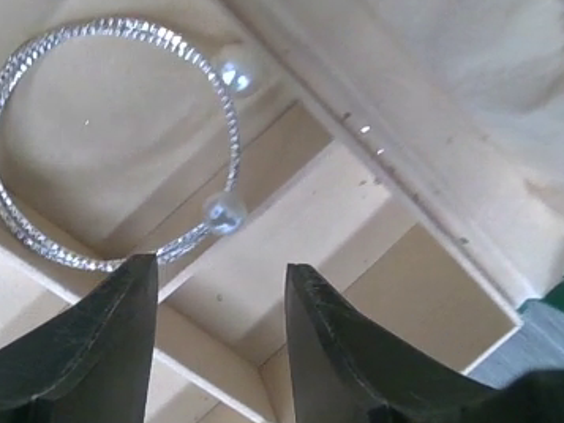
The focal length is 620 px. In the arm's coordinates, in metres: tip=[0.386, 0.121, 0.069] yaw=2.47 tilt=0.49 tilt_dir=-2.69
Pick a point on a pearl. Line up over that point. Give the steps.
Pearl: at (225, 212)
Going straight down, the gripper lands at: (202, 233)
Gap right in the image ≈ 0.006 m
Gap up in the image ≈ 0.007 m
Image right, in the arm's axes = (cos(yaw), sin(yaw)) = (cos(2.47), sin(2.47)) = (-0.783, 0.622)
Image up, in the arm's axes = (-sin(yaw), cos(yaw)) = (-0.622, -0.783)
Move = gap right × image right + gap up × image up = 0.006 × (-0.783, 0.622) + 0.007 × (-0.622, -0.783) = (-0.009, -0.002) m
Goal = tip + move = (0.386, 0.121) + (-0.009, -0.002) = (0.377, 0.119) m
Length of the move = √((-0.009)² + (-0.002)²) = 0.009 m
Already lined up (within 0.02 m)? 0.009 < 0.02, so yes
